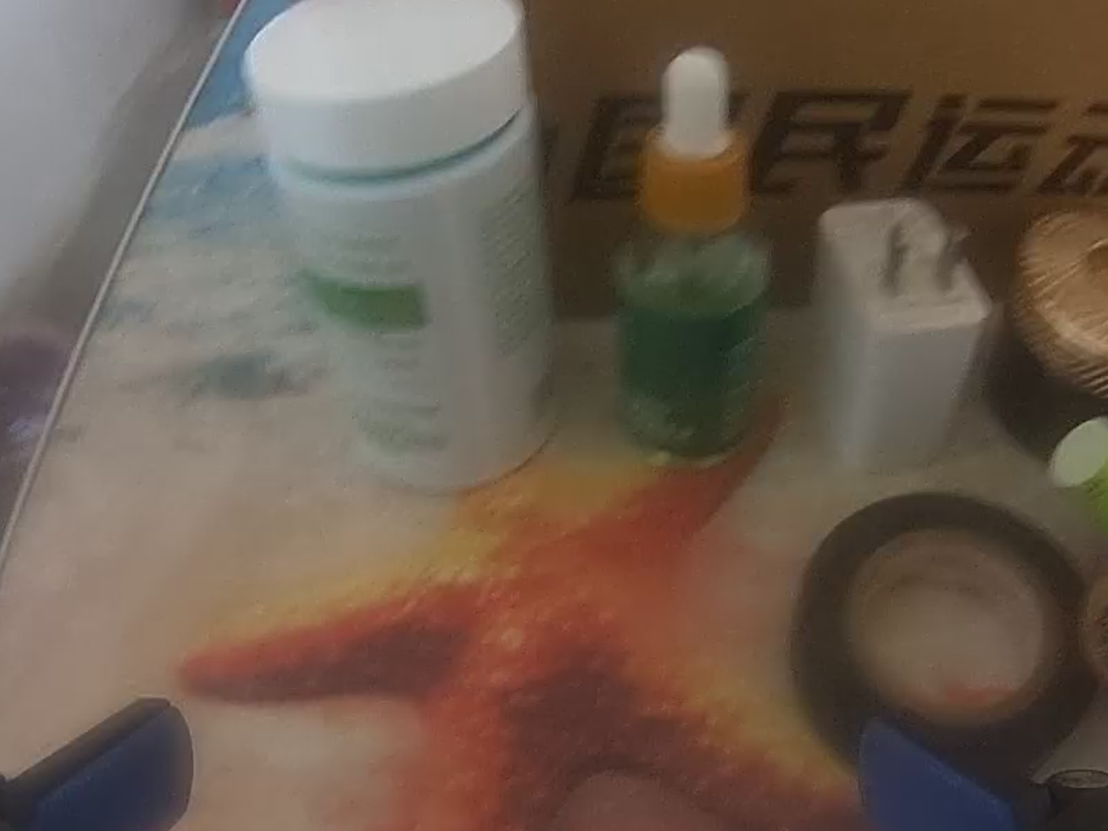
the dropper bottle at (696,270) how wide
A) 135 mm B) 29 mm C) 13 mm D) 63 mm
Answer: B)
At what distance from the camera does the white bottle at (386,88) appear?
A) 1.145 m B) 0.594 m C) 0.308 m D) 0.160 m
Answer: D)
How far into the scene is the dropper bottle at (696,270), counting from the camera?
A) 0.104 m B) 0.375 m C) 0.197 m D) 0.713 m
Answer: C)
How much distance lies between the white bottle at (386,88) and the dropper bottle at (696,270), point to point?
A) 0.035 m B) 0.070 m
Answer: B)
